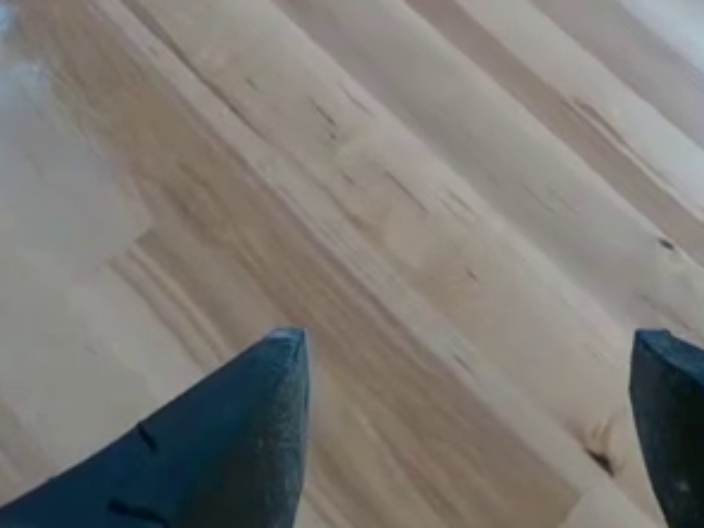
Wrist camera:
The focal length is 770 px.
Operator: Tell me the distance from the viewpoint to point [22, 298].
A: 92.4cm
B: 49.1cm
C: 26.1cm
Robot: C
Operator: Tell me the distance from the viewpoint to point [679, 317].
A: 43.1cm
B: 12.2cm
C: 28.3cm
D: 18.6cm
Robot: C
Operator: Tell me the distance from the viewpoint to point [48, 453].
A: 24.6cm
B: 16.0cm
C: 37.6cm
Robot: A
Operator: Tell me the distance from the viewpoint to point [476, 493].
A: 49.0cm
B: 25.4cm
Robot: B
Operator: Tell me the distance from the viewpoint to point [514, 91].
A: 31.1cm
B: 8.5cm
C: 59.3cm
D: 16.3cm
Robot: A
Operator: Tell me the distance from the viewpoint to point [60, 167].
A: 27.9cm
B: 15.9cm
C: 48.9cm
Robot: A
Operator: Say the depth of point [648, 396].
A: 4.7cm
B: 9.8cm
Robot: B
